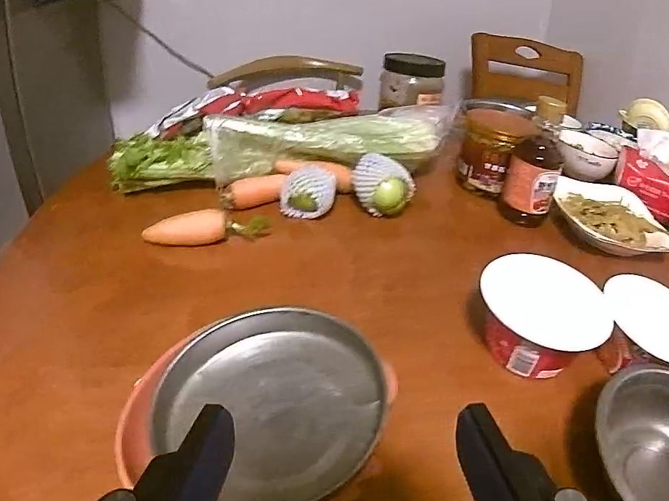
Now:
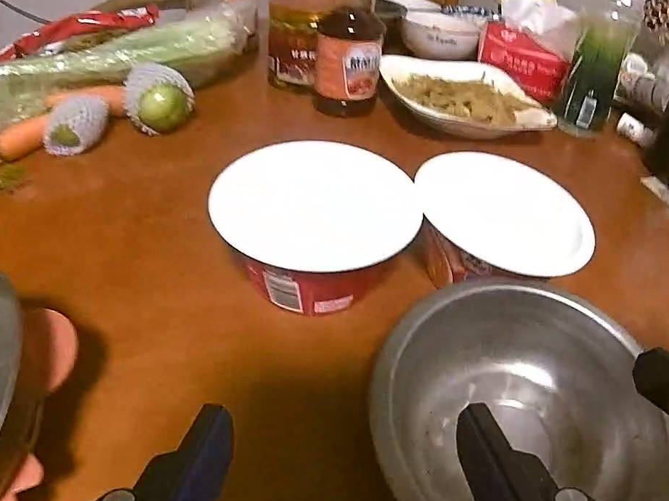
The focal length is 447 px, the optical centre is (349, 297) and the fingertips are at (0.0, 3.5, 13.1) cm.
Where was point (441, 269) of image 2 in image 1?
[613, 355]
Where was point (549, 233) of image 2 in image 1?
out of view
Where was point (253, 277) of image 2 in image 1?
[497, 347]
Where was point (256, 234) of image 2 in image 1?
[519, 318]
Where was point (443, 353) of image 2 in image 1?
[622, 411]
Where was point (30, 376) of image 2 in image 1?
[383, 398]
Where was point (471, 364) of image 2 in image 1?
[633, 420]
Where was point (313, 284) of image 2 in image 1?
[550, 358]
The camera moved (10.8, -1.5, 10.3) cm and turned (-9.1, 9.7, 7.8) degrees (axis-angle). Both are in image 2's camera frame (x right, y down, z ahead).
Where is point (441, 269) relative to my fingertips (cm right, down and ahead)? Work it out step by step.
Match in image 1: (613, 355)
Lens distortion: too large to triangulate
Depth: about 24.7 cm
Right of the camera = (x - centre x) * depth / focal length = (441 - 349) * 24.7 / 447 = 5.1 cm
Down from the camera = (y - centre y) * depth / focal length = (269 - 297) * 24.7 / 447 = -1.5 cm
From the fingertips = (right, down, depth) - fingertips = (5.1, -1.5, 24.7) - (0.0, 3.5, 13.1) = (5.1, -5.0, 11.6) cm
Between the fingers? no
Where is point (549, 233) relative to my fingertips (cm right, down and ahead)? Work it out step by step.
Match in image 1: out of view, so can't triangulate
Depth: about 24.2 cm
Right of the camera: about 11.8 cm
Down from the camera: about -3.8 cm
From the fingertips = (right, down, depth) - fingertips = (11.8, -3.8, 24.2) - (0.0, 3.5, 13.1) = (11.8, -7.3, 11.1) cm
Between the fingers? no
